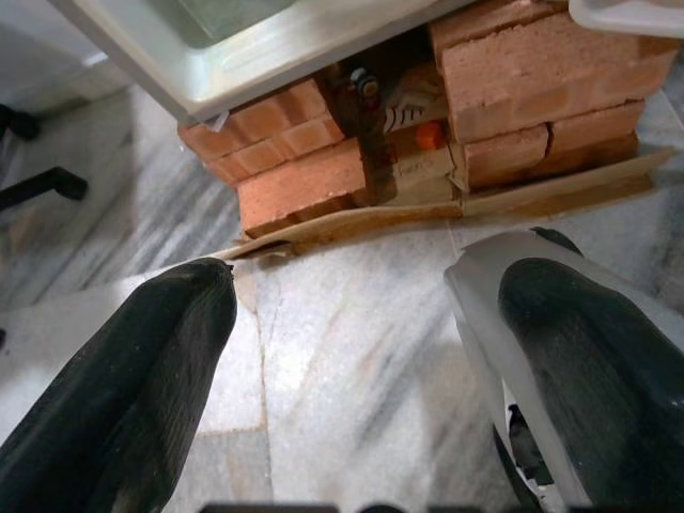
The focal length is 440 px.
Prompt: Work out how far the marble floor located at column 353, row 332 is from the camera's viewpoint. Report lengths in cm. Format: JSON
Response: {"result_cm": 60.3}

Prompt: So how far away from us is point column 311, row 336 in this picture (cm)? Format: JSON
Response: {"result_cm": 62.1}

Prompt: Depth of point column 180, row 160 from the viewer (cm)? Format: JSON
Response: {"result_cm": 82.9}

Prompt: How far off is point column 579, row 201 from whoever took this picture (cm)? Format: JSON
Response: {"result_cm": 54.9}

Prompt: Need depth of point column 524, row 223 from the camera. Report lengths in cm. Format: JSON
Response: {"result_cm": 56.8}

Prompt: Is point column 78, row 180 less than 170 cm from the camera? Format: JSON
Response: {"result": true}

